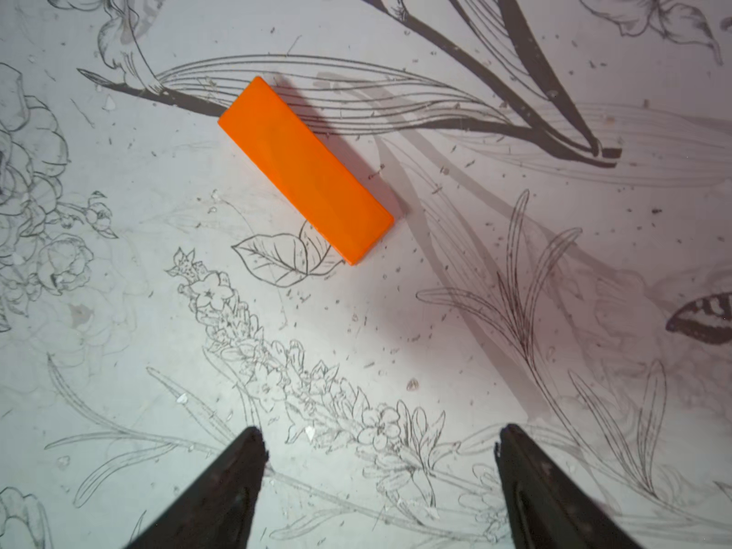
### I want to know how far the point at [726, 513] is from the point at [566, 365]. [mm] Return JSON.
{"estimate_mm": 103}

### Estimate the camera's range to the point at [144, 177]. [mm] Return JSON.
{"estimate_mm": 166}

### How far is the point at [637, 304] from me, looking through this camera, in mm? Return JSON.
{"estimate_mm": 144}

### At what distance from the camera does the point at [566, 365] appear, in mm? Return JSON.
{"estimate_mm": 149}

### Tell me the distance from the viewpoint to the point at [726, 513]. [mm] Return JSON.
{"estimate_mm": 144}

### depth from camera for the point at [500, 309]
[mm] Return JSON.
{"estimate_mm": 151}

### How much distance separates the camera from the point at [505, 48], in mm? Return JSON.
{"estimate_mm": 146}

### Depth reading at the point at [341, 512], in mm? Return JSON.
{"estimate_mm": 163}

